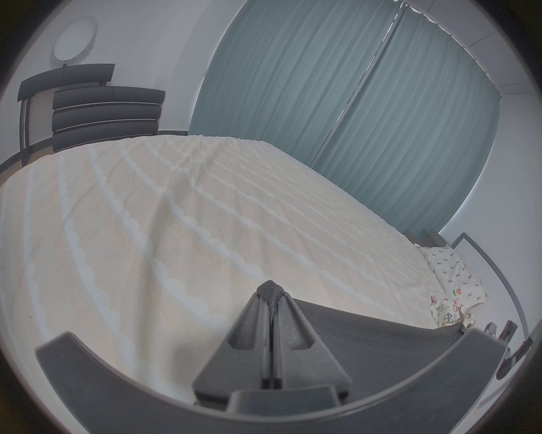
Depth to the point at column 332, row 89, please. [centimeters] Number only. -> 102.0
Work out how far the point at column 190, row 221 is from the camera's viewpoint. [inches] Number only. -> 7.8
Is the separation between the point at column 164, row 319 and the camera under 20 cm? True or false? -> true
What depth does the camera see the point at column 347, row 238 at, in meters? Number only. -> 0.404
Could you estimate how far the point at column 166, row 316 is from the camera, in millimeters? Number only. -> 100
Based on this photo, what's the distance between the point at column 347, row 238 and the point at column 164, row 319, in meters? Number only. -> 0.448
